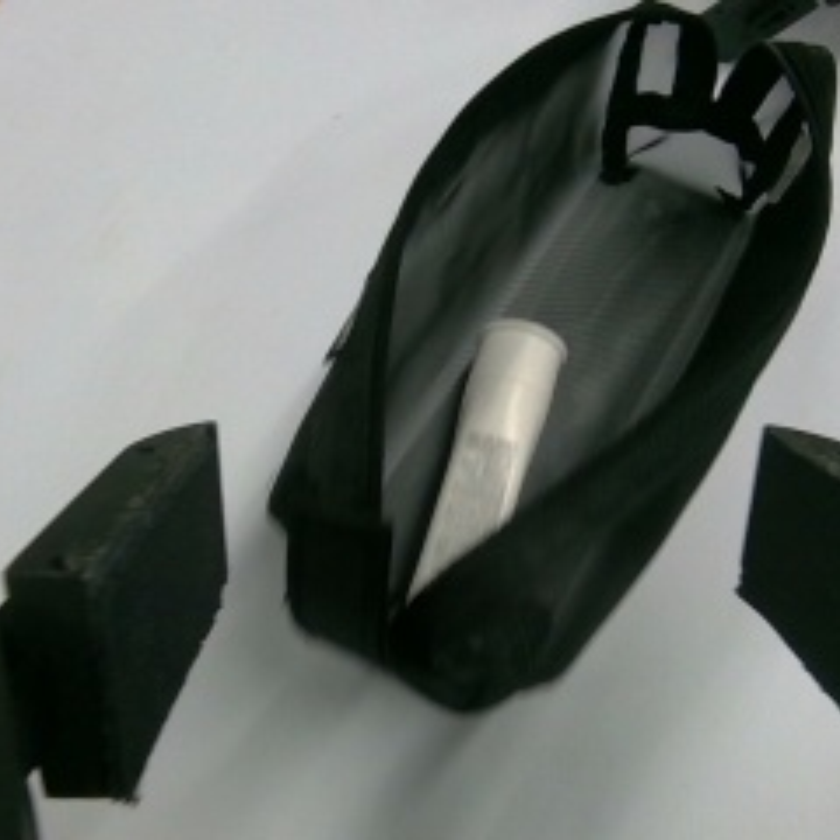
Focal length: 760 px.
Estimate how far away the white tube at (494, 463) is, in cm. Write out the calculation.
Real size ≈ 2.2 cm
Edge pixels: (452, 451), (522, 472)
Apparent size = √((522 − 452)² + (472 − 451)²) = 73 px
Distance from the camera = focal length × real size / apparent size = 760 × 2.2 / 73 = 22.9 cm
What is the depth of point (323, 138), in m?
0.293
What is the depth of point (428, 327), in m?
0.231
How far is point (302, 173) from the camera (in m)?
0.284
